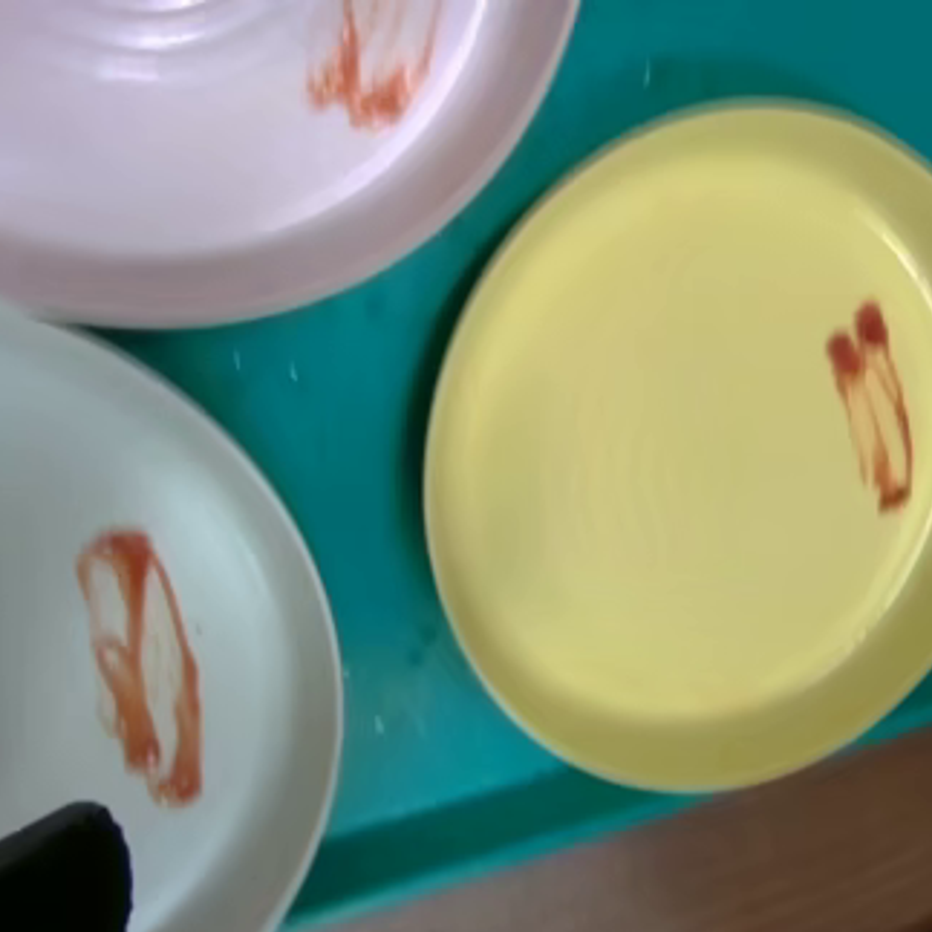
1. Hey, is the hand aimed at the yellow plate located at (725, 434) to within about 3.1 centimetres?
No.
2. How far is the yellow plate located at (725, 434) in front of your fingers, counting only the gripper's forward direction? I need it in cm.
Approx. 18.2 centimetres.
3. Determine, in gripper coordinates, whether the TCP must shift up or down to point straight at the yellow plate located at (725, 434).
Down.
